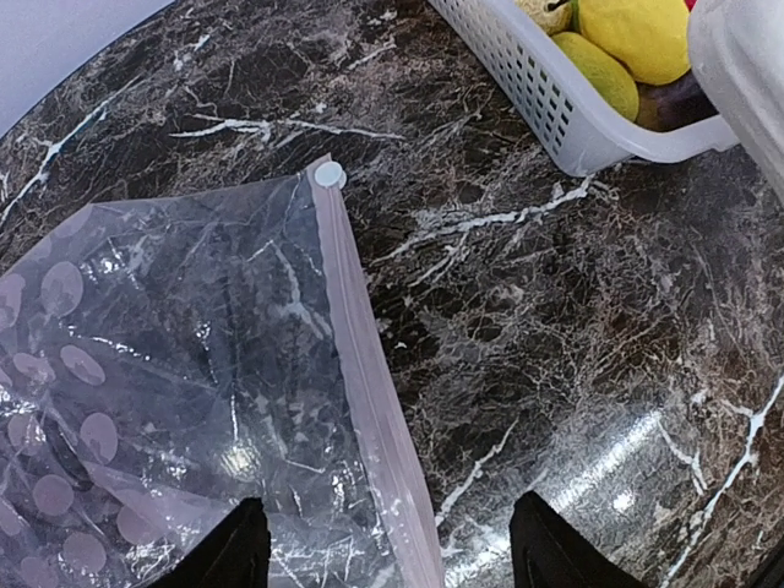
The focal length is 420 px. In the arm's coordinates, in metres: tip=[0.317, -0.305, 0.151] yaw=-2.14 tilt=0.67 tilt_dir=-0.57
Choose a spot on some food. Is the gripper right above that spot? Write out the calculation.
Food: pixel (608, 76)
Going straight down, the gripper lands at: (388, 455)
Offset right in the picture: about 0.122 m
Offset up in the picture: about 0.190 m
Picture right, in the arm's axes = (cos(yaw), sin(yaw)) = (cos(-2.14), sin(-2.14)) = (-0.539, -0.842)
Picture up, in the arm's axes = (-sin(yaw), cos(yaw)) = (0.842, -0.539)
Move = offset right * picture right + offset up * picture up = 0.122 * (-0.539, -0.842) + 0.190 * (0.842, -0.539) = (0.094, -0.205) m
Goal = tip + move = (0.317, -0.305) + (0.094, -0.205) = (0.411, -0.510) m
Length of the move = sqrt(0.094^2 + (-0.205)^2) = 0.226 m
Lined up (within 0.02 m)? 0.226 >= 0.02, so no
